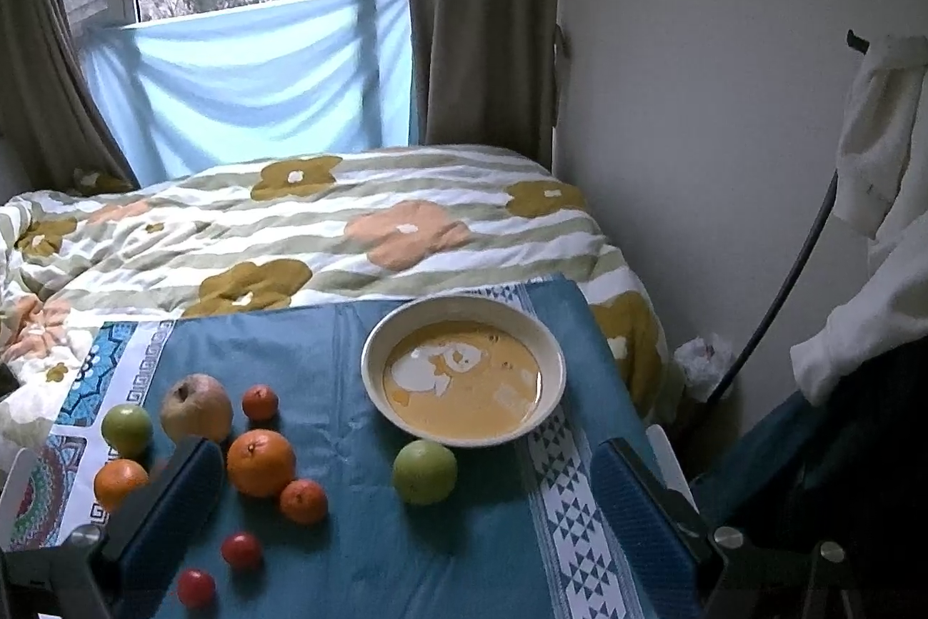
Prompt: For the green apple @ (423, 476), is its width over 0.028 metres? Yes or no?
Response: Yes.

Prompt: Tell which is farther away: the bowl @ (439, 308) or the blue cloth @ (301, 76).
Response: It's the blue cloth.

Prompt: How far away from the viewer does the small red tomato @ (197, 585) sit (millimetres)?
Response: I'd estimate 263 millimetres.

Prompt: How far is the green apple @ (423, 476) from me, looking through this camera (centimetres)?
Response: Maybe 32.1 centimetres.

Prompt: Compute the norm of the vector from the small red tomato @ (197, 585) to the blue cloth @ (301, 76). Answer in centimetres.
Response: They're about 164.3 centimetres apart.

